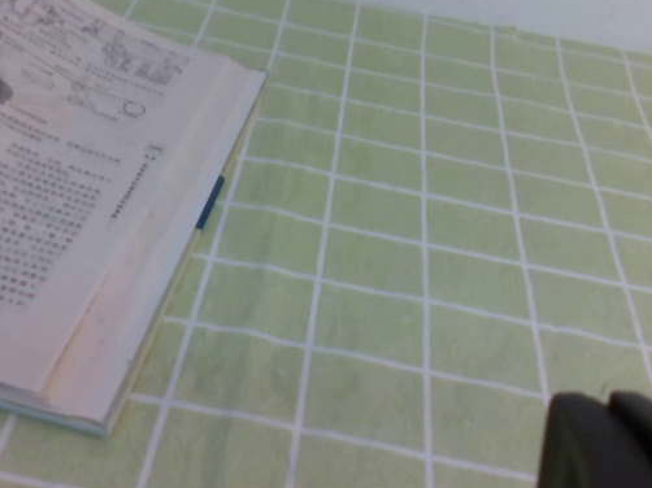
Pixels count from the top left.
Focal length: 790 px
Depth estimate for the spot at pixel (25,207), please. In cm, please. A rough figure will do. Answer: 32 cm.
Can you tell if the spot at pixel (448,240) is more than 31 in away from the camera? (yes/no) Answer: No.
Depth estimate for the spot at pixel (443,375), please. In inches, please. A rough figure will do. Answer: 12 in.
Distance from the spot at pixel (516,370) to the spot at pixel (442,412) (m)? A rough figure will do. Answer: 0.04 m.
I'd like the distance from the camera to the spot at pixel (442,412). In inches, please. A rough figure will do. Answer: 12 in.
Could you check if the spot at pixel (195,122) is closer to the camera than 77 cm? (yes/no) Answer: Yes.
